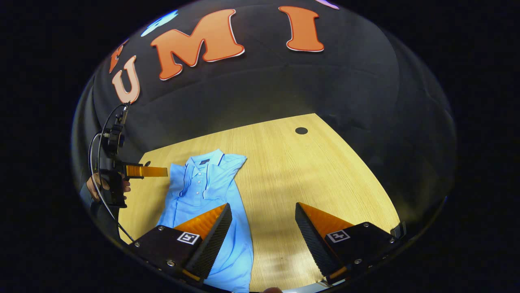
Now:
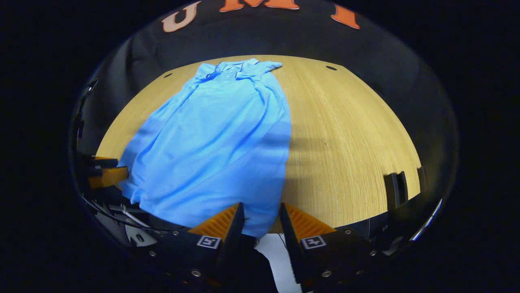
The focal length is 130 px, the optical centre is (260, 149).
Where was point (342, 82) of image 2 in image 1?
[313, 160]
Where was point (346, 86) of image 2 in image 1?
[317, 168]
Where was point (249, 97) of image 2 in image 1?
hidden
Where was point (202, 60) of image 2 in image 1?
[173, 143]
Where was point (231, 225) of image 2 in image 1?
on the gripper
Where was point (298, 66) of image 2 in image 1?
[263, 150]
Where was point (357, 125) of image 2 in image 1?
hidden
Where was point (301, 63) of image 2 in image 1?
[267, 138]
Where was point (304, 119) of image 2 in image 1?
[267, 247]
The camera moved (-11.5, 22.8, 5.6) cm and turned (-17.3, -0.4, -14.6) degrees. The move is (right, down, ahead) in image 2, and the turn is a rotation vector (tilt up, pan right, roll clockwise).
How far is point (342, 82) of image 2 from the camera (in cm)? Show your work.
Same point in image 1: (313, 160)
Lens distortion: too large to triangulate
Depth ≈ 32.4 cm
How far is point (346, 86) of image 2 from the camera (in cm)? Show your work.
Same point in image 1: (317, 168)
Lens distortion: too large to triangulate
Depth ≈ 30.6 cm
